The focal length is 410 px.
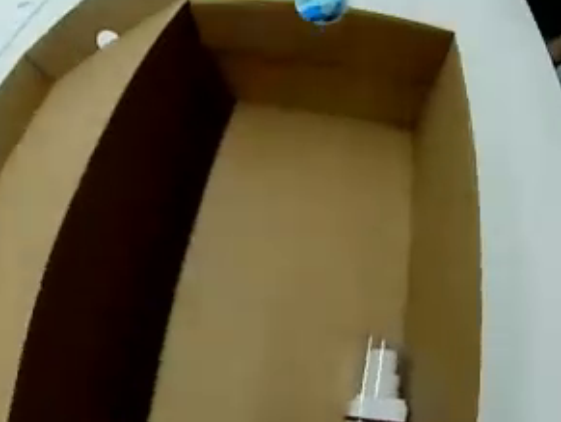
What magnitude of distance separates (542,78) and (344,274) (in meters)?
0.291

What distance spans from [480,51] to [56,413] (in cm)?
41.1

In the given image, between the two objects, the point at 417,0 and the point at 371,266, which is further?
the point at 417,0

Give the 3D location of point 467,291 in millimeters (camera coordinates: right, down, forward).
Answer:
(68, 28, 135)

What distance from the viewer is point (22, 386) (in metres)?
0.110

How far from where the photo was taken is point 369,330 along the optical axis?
205 mm

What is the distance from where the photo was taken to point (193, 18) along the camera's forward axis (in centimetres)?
21.5

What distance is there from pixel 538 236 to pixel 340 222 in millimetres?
140

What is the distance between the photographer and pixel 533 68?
326 mm

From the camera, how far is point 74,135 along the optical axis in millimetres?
174

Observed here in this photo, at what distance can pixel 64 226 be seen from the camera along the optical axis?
13.7cm

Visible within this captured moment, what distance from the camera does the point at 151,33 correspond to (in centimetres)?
19.5

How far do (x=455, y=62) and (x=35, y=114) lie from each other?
0.288 meters

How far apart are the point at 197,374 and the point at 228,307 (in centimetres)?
3.9

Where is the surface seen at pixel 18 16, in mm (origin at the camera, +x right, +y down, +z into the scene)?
(-310, -240, 369)

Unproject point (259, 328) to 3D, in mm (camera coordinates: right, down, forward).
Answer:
(-11, 60, 205)

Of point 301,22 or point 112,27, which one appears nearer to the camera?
point 301,22

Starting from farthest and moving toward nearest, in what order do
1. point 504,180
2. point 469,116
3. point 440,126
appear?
point 504,180
point 440,126
point 469,116

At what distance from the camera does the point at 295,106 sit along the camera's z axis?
27.2 centimetres

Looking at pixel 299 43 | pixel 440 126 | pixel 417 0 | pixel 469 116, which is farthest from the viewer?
pixel 417 0

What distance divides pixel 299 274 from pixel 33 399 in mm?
148

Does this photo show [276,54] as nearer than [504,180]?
Yes

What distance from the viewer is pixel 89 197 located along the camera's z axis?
15.2 cm
